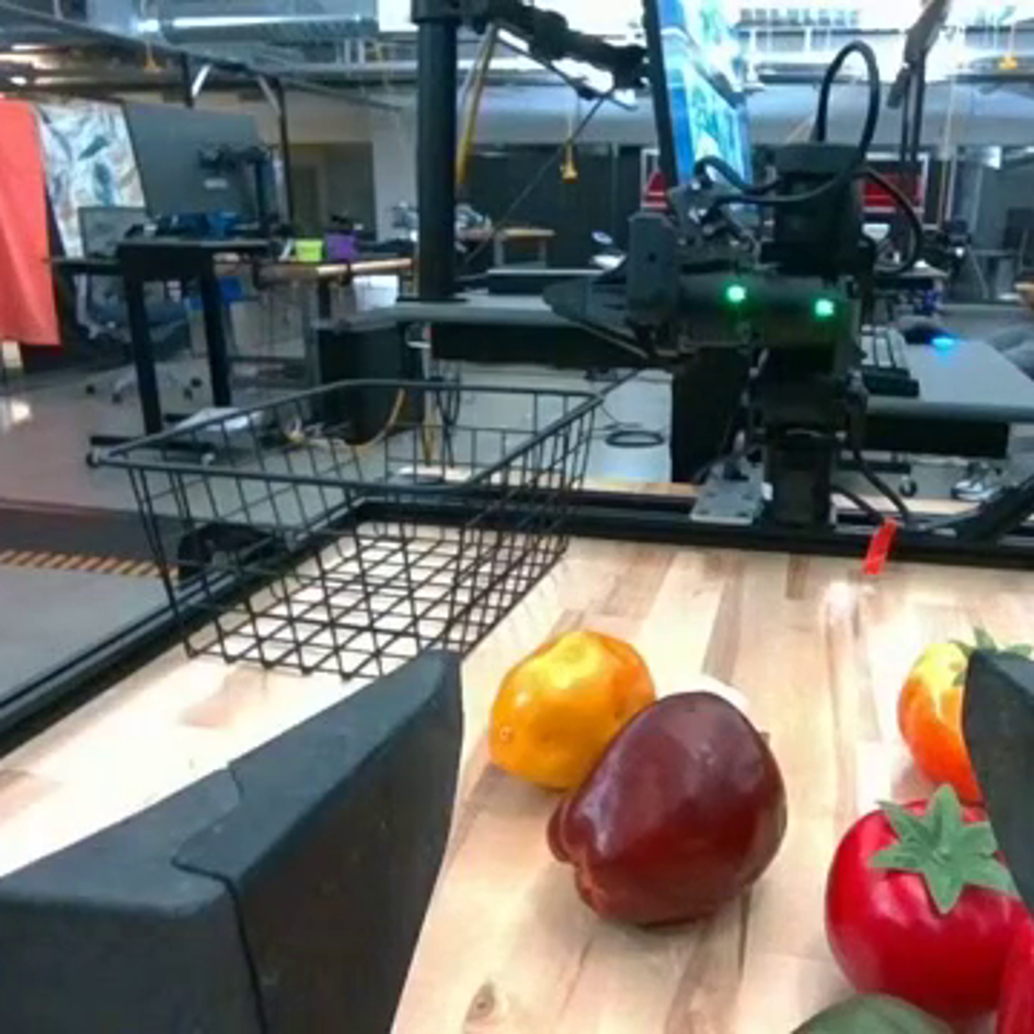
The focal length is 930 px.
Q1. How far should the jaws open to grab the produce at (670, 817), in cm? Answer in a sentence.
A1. The real-world width of the produce at (670, 817) is close to 8.6 centimeters.

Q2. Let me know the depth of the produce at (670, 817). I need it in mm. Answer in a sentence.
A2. The produce at (670, 817) lies at roughly 321 millimeters from the camera.

